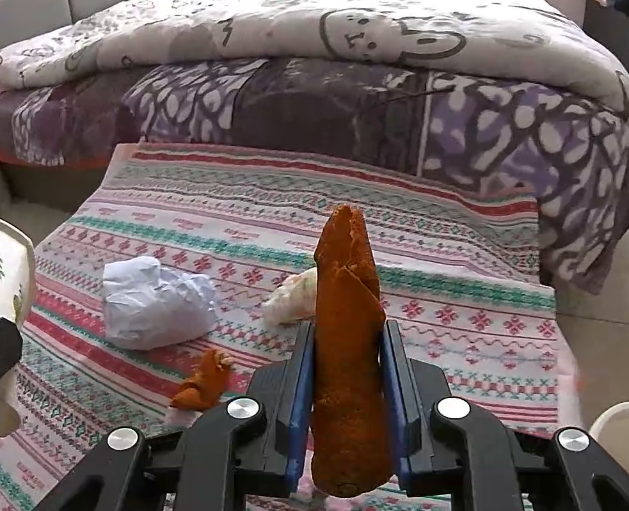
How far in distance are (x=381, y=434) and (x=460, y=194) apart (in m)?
0.396

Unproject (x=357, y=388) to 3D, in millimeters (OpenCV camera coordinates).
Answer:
(12, 38, 107)

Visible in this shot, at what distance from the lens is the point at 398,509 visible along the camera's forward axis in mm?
207

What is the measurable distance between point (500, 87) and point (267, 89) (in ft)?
1.023

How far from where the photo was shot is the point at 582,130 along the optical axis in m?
0.368

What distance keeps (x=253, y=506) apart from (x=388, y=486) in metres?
0.089

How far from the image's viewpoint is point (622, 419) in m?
0.214

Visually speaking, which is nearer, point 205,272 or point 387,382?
point 387,382

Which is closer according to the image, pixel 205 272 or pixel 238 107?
pixel 205 272

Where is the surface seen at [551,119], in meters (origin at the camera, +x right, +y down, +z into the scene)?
(0.275, -0.158, 0.383)

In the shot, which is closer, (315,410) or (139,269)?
(315,410)

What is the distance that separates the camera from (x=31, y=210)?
108.5cm

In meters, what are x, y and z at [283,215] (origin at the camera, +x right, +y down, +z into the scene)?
(-0.033, -0.042, 0.416)

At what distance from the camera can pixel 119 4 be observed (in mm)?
1412

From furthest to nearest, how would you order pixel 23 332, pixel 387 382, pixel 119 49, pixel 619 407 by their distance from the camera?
pixel 119 49
pixel 23 332
pixel 619 407
pixel 387 382

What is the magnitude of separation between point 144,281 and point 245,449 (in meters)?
0.261

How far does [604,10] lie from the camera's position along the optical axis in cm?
122.3

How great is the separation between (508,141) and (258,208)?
11.76 inches

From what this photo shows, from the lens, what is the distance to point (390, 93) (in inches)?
17.86

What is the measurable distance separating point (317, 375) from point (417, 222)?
0.313m

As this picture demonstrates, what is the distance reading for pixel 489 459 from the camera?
62 mm

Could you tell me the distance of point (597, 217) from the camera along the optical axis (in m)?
0.372

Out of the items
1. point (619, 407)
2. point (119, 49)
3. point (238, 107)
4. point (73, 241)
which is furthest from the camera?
point (119, 49)
